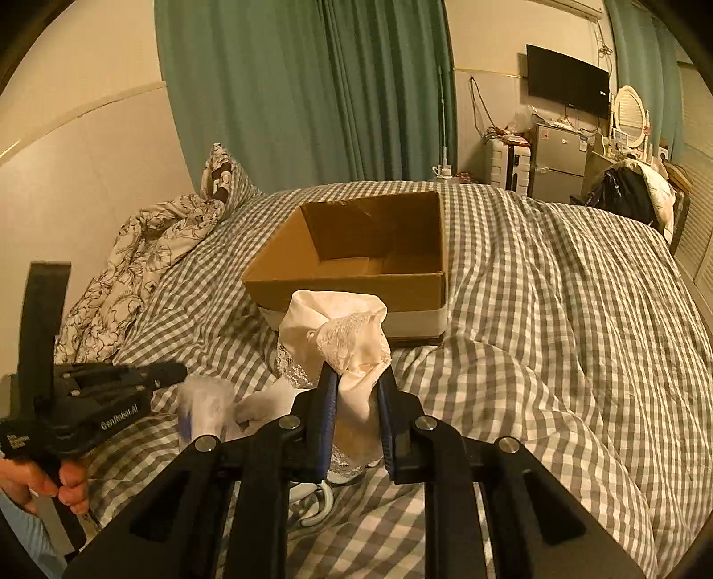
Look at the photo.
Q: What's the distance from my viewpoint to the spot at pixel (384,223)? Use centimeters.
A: 40.5 centimeters
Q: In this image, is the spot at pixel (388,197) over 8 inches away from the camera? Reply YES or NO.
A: YES
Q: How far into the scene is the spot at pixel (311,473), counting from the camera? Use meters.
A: 0.060 meters
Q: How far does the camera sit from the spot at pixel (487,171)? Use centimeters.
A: 161.2 centimeters
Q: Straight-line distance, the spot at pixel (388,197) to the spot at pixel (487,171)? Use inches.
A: 66.3 inches
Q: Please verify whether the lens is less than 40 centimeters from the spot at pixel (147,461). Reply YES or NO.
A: YES
